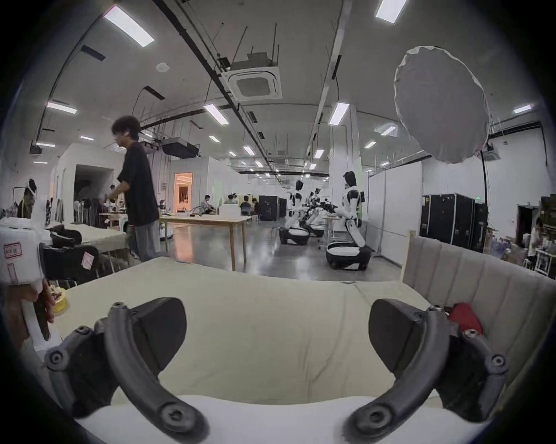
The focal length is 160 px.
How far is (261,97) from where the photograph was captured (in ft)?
9.217

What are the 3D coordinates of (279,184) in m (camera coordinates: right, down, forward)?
(0.087, -1.891, 8.015)

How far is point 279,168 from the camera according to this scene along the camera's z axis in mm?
8489

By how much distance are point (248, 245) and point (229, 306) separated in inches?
120.69

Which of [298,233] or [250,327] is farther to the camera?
[298,233]

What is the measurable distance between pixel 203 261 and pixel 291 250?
1.784m

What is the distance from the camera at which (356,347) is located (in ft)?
1.430

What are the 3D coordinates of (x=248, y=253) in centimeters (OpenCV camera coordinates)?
(-58.0, 61.1, 315.9)

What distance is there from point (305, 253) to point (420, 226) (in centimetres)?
219.1

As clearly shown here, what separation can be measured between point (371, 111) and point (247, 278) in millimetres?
7263

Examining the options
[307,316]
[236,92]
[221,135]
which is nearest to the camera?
[307,316]

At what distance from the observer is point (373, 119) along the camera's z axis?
17.668 feet

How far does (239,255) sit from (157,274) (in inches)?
84.59

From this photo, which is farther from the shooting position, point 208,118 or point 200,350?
point 208,118

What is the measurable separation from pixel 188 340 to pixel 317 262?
2541 mm

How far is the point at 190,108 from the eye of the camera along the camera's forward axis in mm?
4977

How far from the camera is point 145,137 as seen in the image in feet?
16.084

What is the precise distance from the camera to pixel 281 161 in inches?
330.13

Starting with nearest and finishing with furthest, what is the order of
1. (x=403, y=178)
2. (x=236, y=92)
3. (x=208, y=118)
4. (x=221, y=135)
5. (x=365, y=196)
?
1. (x=403, y=178)
2. (x=236, y=92)
3. (x=365, y=196)
4. (x=208, y=118)
5. (x=221, y=135)

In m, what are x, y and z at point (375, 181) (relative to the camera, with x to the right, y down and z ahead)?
(2.203, -0.924, 3.248)

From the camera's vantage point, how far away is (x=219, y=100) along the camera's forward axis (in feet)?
14.967

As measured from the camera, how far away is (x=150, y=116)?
4.849m

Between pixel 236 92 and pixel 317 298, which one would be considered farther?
pixel 236 92
